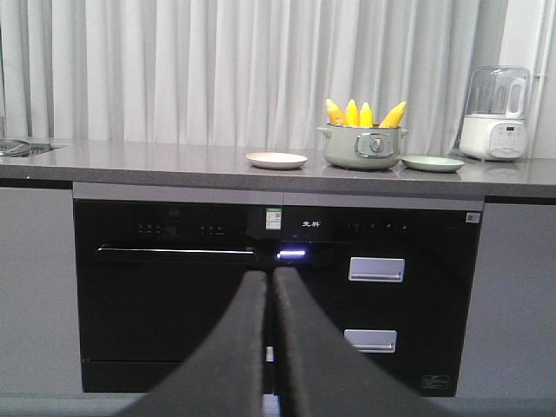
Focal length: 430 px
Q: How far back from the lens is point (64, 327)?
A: About 126.0 cm from the camera.
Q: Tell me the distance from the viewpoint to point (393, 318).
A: Approximately 131.7 cm.
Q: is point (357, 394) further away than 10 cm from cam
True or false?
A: false
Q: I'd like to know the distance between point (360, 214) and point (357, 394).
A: Estimated: 120.3 cm.
